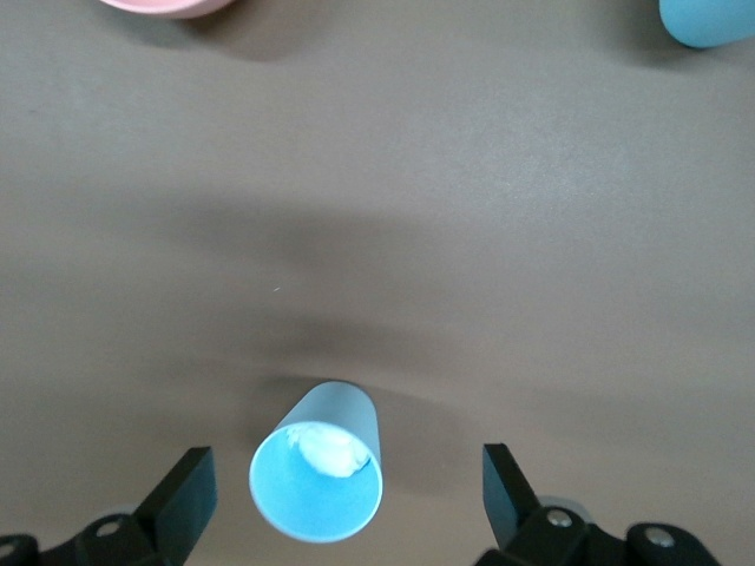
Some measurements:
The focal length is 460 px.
Q: Would moving the gripper 24 centimetres in its pointing direction leave it still before the cup at (315, 476)?
A: no
Q: You're trying to reach the cup at (315, 476). Move left or right?
A: left
Q: on the wrist cam picture how far up or down is the cup at (315, 476) from where the fingers aim
No need to be exact.
A: 8 centimetres down
